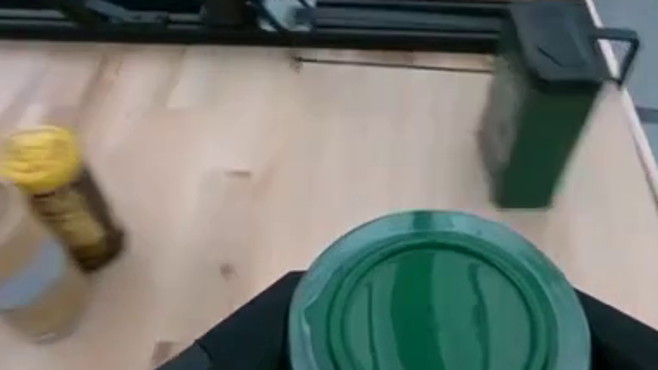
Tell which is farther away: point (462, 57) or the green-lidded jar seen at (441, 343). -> Point (462, 57).
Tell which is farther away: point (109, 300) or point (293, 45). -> Point (293, 45).
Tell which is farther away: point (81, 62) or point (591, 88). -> Point (81, 62).
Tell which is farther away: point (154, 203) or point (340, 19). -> Point (340, 19).
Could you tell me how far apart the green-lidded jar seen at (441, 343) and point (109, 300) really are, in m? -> 0.38m.
